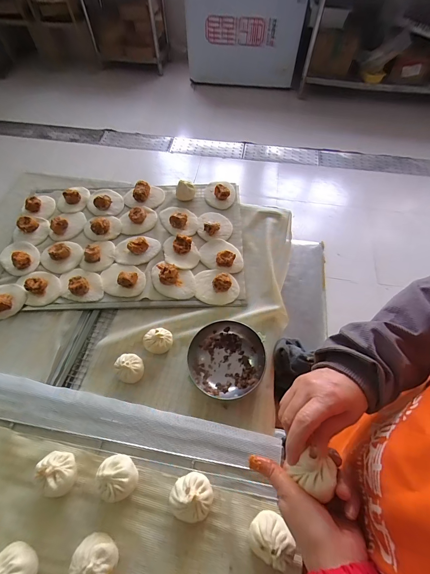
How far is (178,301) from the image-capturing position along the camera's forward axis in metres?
0.64

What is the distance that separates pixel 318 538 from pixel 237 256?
0.52 meters

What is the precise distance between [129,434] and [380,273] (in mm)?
2169

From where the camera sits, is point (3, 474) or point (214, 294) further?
point (214, 294)

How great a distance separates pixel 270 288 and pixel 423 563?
1.594ft

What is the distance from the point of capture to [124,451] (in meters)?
0.43

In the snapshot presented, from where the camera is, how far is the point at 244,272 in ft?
2.24

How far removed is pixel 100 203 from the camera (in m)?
0.77

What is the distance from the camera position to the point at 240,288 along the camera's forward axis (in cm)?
65.5

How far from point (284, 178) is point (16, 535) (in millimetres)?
2240

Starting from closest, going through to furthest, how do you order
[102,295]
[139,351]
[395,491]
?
[395,491]
[139,351]
[102,295]

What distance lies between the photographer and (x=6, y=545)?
1.200 ft

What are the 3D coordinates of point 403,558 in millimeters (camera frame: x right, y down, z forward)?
(153, 220, 228)

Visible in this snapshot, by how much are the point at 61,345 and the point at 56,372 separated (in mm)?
57

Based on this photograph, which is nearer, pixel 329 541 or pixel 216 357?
pixel 329 541

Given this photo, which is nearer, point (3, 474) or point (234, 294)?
point (3, 474)

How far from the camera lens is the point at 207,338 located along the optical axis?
57.1 cm

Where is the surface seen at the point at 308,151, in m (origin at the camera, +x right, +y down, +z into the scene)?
(0.762, -1.101, 2.281)

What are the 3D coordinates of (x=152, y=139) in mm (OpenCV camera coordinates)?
(-543, -1275, 2441)

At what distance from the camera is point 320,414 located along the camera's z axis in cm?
28.6

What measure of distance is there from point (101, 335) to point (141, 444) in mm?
255

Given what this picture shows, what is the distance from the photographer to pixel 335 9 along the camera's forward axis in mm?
1957

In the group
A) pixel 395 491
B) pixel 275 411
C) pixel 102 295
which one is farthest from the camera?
pixel 102 295
